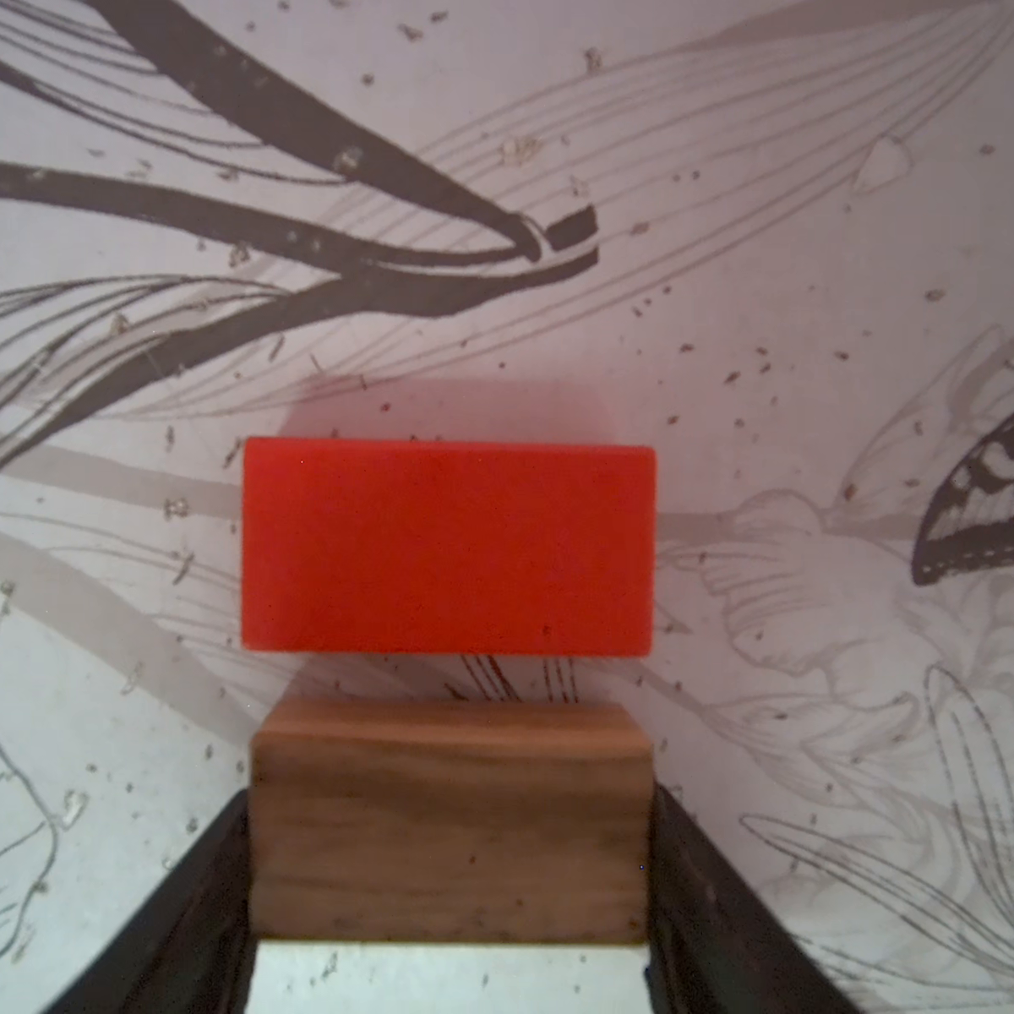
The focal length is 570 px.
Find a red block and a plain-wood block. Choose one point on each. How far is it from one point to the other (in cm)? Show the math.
Red block: at (448, 549), depth ~ 8.3 cm
Plain-wood block: at (448, 844), depth ~ 8.2 cm
Offset in the image plane ~ 3.9 cm
Depth offset = 8.3 - 8.2 = 0.1 cm
Total distance = sqrt(offset in the image plane**2 + depth offset**2) = sqrt(3.9**2 + 0.1**2) = 3.9 cm
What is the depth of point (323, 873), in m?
0.082
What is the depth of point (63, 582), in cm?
9.7
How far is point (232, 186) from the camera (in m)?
0.095
